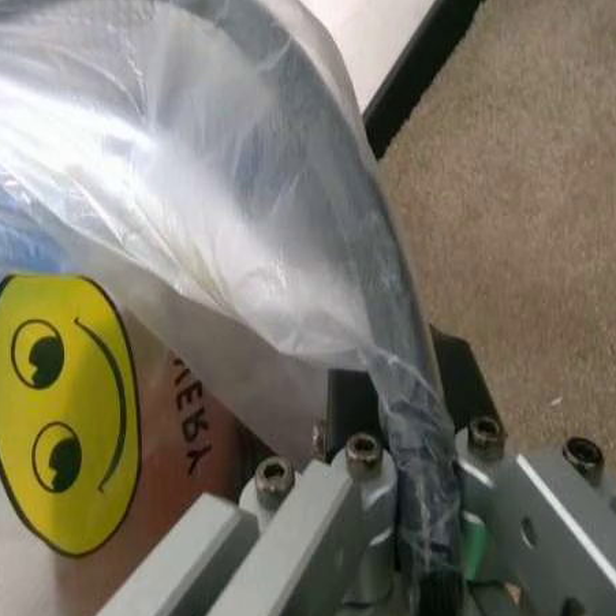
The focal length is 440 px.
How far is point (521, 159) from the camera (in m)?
0.428
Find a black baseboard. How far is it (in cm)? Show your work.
Pixel: (445, 25)
Edges: (402, 58), (432, 79)
Span in the image = √((432 − 402)² + (79 − 58)²) = 37 px
True span ≈ 4.4 cm
Distance = focal length × true span ÷ span in the image = 440 × 4.4 ÷ 37 = 52.3 cm
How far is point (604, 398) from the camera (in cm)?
33.3
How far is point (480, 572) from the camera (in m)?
0.089
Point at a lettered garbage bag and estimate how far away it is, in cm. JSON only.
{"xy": [145, 201], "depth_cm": 11.4}
